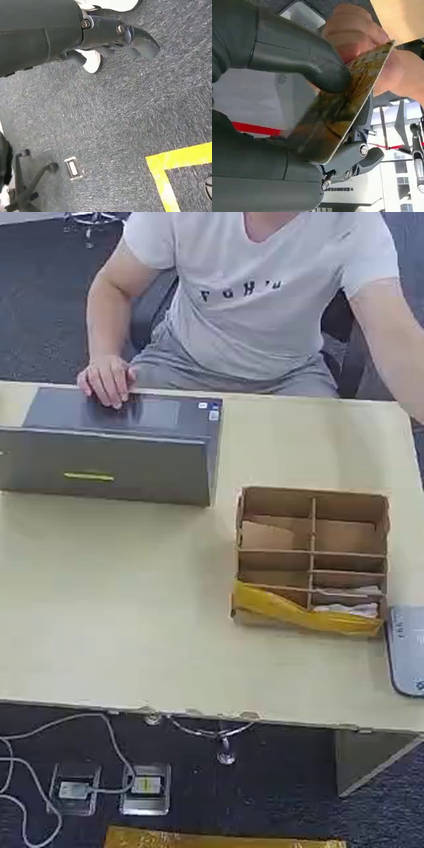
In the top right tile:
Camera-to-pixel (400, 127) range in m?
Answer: I'd say 3.34 meters.
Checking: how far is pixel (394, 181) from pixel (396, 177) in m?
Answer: My estimate is 0.12 meters.
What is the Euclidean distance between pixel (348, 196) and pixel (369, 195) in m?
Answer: The distance is about 0.59 meters.
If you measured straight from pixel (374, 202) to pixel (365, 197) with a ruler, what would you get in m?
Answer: Best guess: 0.31 meters.
